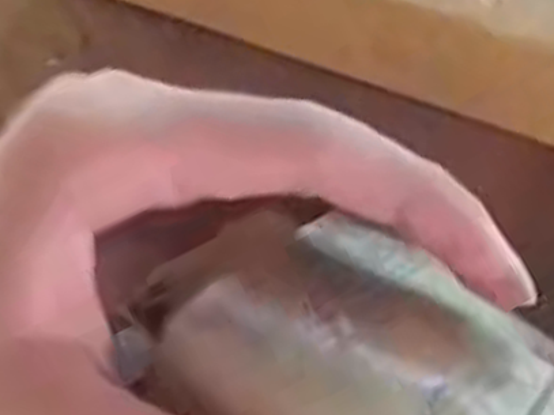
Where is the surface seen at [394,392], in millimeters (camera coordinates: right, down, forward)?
(22, 34, 195)

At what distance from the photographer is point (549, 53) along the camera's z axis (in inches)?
9.45

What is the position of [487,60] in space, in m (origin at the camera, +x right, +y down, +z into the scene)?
(0.052, -0.036, 0.255)

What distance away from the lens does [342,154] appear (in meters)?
0.19

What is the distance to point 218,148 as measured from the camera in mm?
188

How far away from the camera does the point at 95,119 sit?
190 mm

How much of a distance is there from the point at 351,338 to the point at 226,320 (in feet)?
0.08

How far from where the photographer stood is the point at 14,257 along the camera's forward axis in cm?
19.2

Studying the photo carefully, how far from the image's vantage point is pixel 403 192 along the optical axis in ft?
0.62

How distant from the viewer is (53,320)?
0.19 meters

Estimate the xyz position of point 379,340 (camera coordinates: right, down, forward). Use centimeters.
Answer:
(2.0, 2.6, 20.3)

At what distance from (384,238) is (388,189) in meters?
0.04

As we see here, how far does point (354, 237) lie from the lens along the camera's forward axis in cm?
22.4

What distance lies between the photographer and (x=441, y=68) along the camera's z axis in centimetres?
26.9
